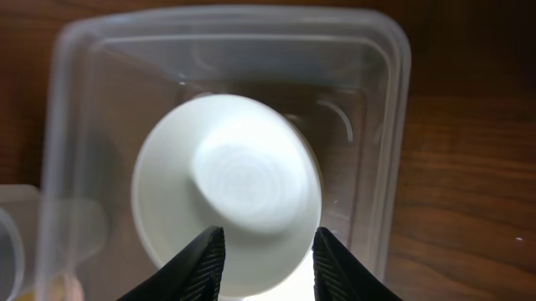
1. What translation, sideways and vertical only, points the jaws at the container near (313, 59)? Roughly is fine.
Right: 1 in, up: 2 in.
